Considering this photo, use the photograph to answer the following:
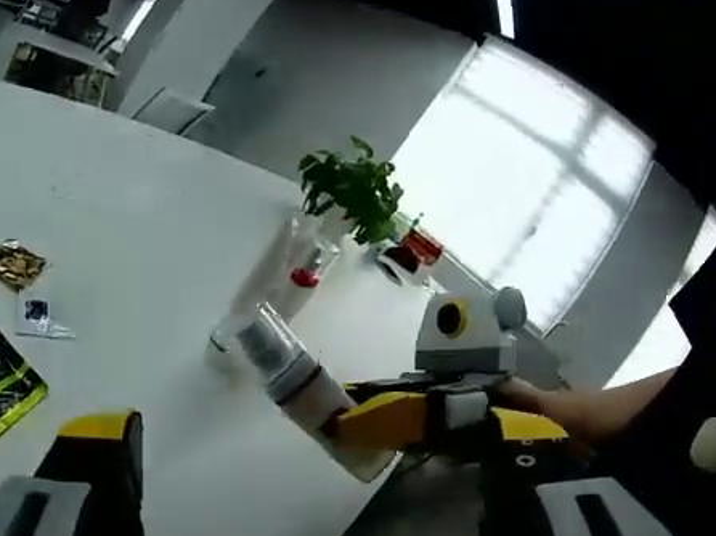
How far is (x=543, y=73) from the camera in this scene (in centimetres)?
217.1

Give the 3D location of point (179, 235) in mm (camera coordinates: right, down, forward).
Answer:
(-294, -54, 502)

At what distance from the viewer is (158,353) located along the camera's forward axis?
0.29m

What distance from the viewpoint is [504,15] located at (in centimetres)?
174.8

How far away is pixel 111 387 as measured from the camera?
0.707ft

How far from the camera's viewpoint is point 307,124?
285.9cm

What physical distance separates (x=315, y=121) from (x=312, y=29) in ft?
3.78

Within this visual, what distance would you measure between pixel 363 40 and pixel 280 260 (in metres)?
3.21

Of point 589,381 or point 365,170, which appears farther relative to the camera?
point 589,381

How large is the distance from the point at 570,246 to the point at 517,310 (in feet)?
7.85

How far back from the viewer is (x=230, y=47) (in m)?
2.40

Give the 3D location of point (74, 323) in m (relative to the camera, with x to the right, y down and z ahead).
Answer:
(-0.260, 0.054, 0.230)

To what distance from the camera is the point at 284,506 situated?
23.7cm

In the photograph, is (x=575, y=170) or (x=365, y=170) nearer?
(x=365, y=170)

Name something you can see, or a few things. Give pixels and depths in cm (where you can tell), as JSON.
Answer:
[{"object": "white table", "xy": [114, 183], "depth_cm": 48.0}, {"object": "potted plant", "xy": [355, 190], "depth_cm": 103.4}, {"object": "small sachet", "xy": [37, 315], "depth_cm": 19.9}, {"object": "red-banded bottle", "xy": [307, 268], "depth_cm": 34.5}, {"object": "gold sachet", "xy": [13, 263]}]

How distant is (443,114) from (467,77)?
16.70 inches

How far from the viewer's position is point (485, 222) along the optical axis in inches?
94.05

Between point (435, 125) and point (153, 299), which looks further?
point (435, 125)
